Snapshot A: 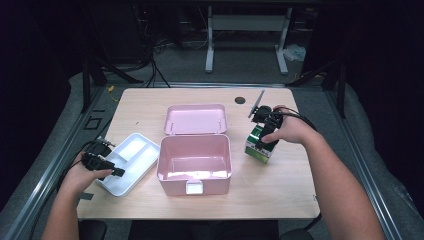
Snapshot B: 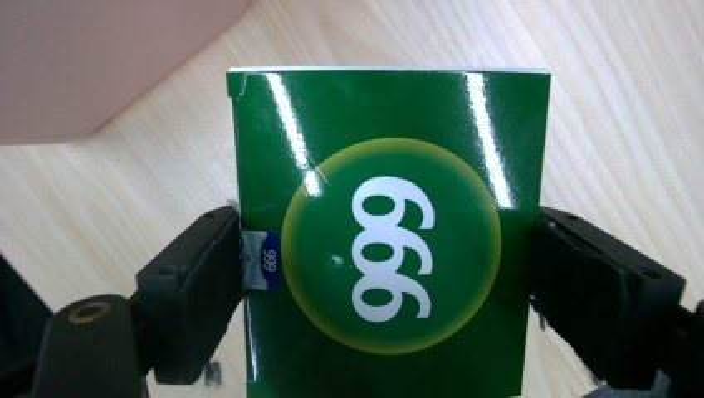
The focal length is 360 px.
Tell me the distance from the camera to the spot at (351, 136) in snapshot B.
82 millimeters
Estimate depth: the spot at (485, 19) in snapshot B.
208 millimeters
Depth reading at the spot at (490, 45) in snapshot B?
211 millimeters
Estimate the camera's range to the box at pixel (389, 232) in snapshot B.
86 millimeters
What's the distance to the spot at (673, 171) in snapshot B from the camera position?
228 millimeters
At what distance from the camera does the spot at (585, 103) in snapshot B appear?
219 millimeters
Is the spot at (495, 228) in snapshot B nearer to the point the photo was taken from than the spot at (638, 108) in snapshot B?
yes
